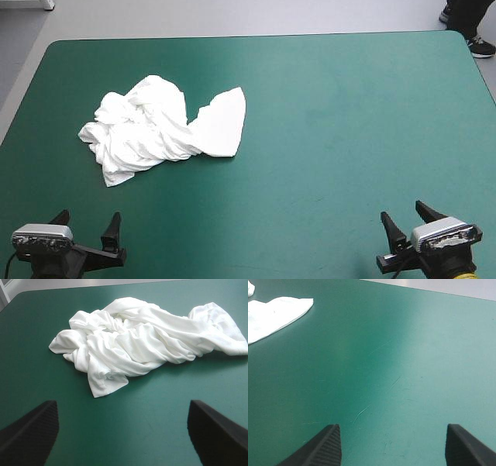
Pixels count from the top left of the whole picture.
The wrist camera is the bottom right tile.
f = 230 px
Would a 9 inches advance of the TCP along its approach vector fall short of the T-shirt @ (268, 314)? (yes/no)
yes
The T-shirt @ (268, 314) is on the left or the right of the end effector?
left
